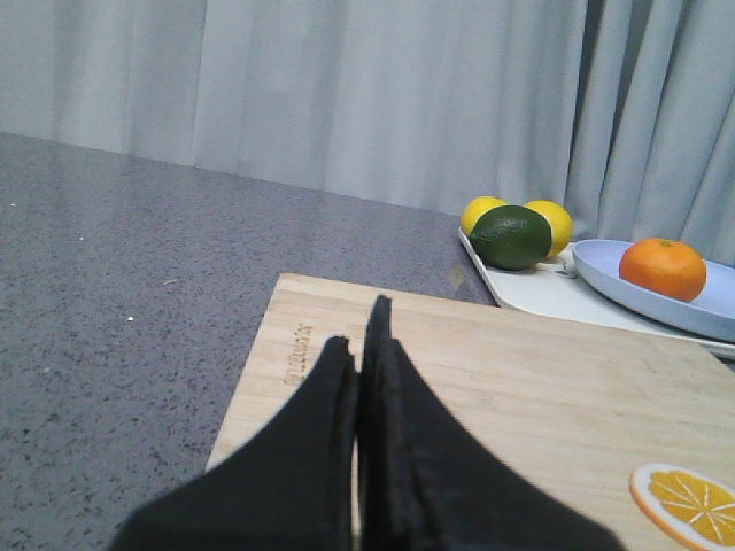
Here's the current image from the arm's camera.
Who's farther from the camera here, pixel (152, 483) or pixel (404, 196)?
pixel (404, 196)
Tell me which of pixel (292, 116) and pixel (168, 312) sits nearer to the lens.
pixel (168, 312)
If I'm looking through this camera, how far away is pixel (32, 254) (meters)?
0.417
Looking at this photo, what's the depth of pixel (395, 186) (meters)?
0.797
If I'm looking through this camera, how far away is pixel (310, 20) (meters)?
0.717
